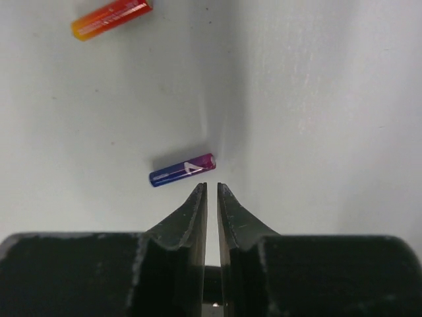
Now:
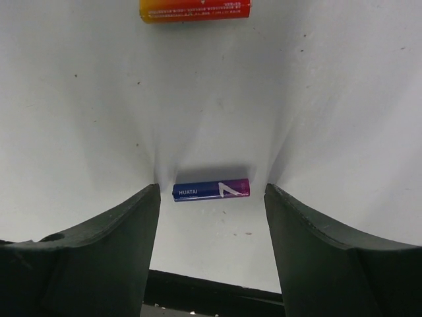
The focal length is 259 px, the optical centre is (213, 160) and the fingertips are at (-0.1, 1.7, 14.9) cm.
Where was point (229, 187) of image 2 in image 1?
[194, 165]
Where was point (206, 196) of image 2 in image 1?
[176, 176]
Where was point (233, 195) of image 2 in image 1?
[198, 170]
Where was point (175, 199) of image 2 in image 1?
[153, 185]
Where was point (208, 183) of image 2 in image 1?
[177, 165]
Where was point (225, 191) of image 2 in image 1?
[191, 169]
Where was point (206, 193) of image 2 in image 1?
[176, 174]
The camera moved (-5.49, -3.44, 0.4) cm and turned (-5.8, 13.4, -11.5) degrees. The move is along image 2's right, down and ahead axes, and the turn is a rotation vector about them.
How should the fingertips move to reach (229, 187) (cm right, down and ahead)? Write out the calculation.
Match in image 1: (194, 165)
Lens distortion: small
Corrected for the turn = (194, 165) rotated by (5.8, -13.4, 11.5) degrees = (133, 128)
Shift in x = 133 - 229 = -96 px
Pixels from centre = 133 - 213 = -80 px
Depth = (focal length * move right - pixels from centre * move ahead) / shift = (259 * (-5.49) - (-80) * 0.4) / (-96) = (-1421.91 - (-32)) / (-96) = -1389.91 / (-96) = 14.5 cm
Right of the camera = (x - centre x) * depth / focal length = (229 - 213) * 14.5 / 259 = 0.9 cm
Down from the camera = (y - centre y) * depth / focal length = (187 - 160) * 14.5 / 259 = 1.5 cm
From the fingertips = (right, down, depth) - fingertips = (0.9, 1.5, 14.5) - (-0.1, 1.7, 14.9) = (1.0, -0.2, -0.4) cm
If I closed now, would that point be between the fingertips? yes
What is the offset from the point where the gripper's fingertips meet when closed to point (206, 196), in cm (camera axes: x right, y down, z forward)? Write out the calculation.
Match in image 1: (176, 176)
Lens distortion: small
Corrected for the turn = (176, 176) rotated by (5.8, -13.4, 11.5) degrees = (111, 135)
Shift in x = 111 - 206 = -95 px
Pixels from centre = 111 - 213 = -102 px
Depth = (focal length * move right - pixels from centre * move ahead) / shift = (259 * (-5.49) - (-102) * 0.4) / (-95) = (-1421.91 - (-40.8)) / (-95) = -1381.11 / (-95) = 14.5 cm
Right of the camera = (x - centre x) * depth / focal length = (206 - 213) * 14.5 / 259 = -0.4 cm
Down from the camera = (y - centre y) * depth / focal length = (196 - 160) * 14.5 / 259 = 2.0 cm
From the fingertips = (right, down, depth) - fingertips = (-0.4, 2.0, 14.5) - (-0.1, 1.7, 14.9) = (-0.3, 0.3, -0.4) cm
If I closed now, would that point be between the fingertips? yes
